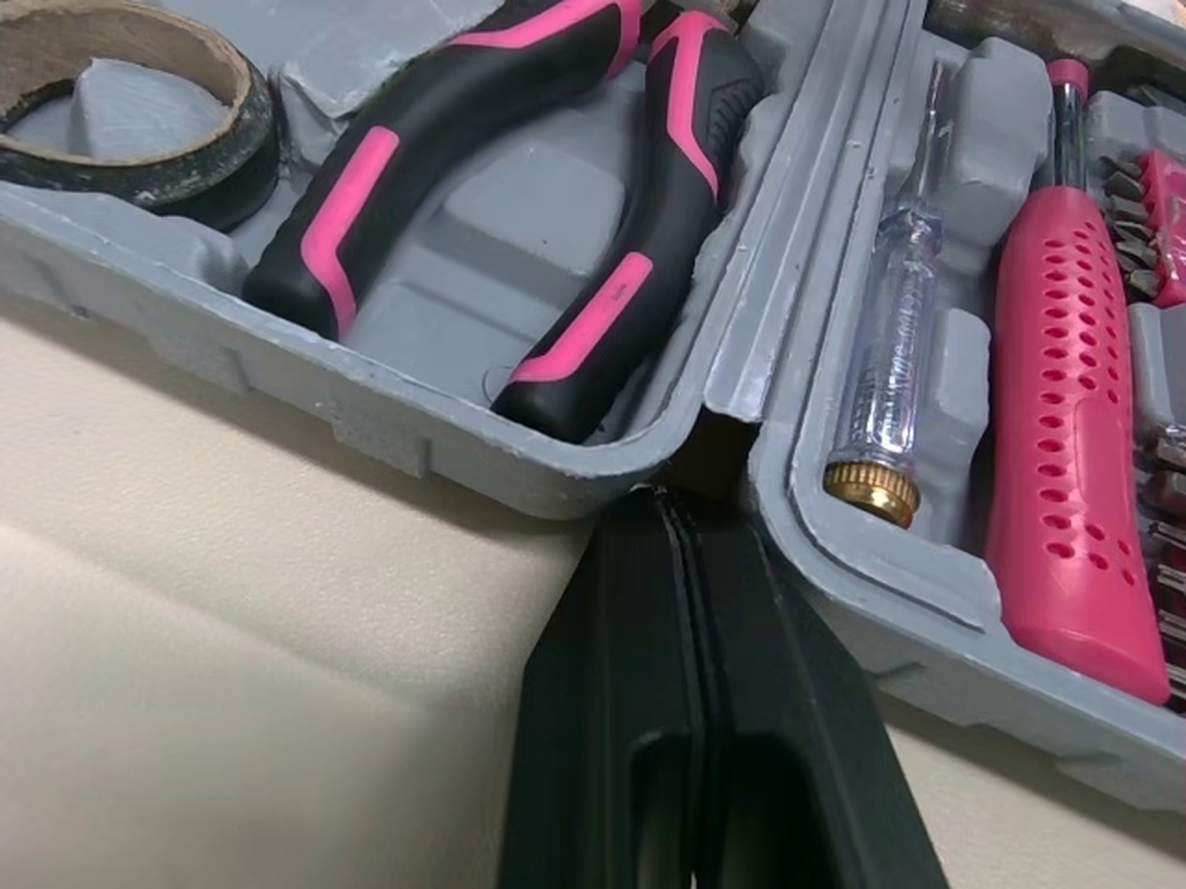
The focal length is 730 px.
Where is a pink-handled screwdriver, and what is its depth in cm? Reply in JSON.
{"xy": [1068, 425], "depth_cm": 10.4}
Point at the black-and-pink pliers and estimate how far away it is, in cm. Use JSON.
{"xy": [634, 249], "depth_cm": 10.2}
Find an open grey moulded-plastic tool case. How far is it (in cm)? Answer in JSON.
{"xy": [425, 445], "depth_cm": 8.6}
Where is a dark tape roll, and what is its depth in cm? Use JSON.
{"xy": [128, 91], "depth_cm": 10.6}
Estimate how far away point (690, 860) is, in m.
0.06
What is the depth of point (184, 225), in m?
0.09
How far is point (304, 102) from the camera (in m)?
0.11
